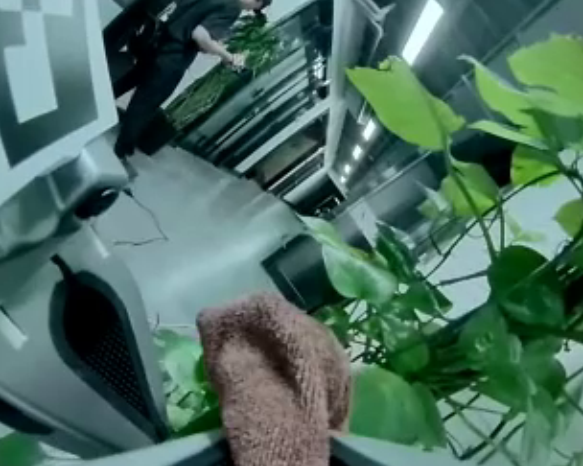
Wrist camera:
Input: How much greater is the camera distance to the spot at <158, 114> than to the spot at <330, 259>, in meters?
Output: 2.322 m.
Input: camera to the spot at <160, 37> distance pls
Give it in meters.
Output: 1.955 m.
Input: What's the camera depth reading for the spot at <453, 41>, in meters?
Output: 2.618 m.
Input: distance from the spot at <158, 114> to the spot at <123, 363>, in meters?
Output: 3.029 m.
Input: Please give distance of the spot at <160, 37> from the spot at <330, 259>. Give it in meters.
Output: 2.486 m.
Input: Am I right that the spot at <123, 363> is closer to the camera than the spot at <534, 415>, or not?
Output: Yes.
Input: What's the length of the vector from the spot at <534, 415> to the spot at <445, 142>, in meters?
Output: 0.375 m.
